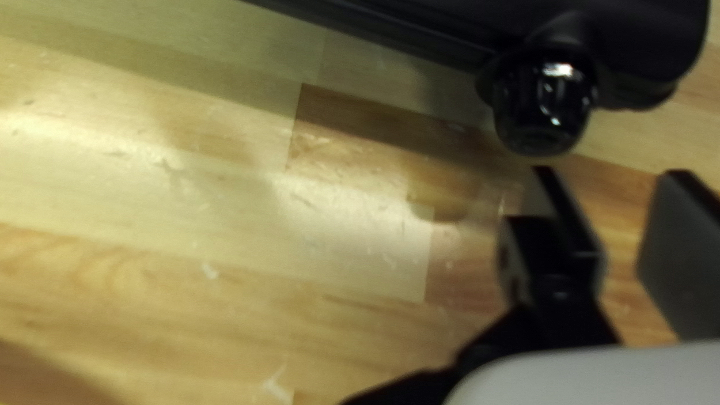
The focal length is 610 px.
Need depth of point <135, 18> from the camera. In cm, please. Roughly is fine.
21 cm.
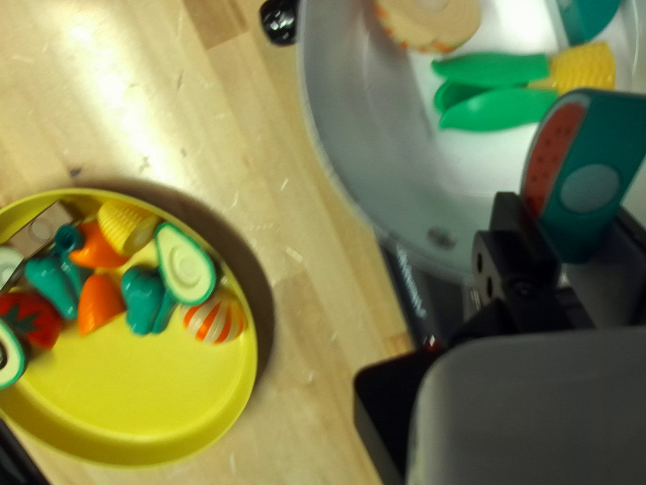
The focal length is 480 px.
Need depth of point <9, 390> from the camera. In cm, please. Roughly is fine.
44 cm.
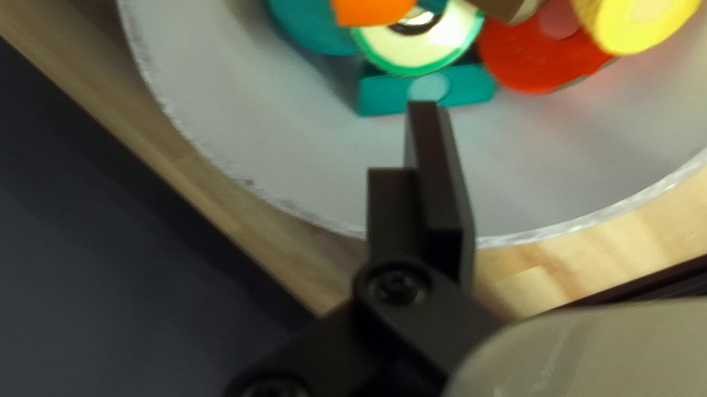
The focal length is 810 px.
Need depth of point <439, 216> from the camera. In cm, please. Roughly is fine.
11 cm.
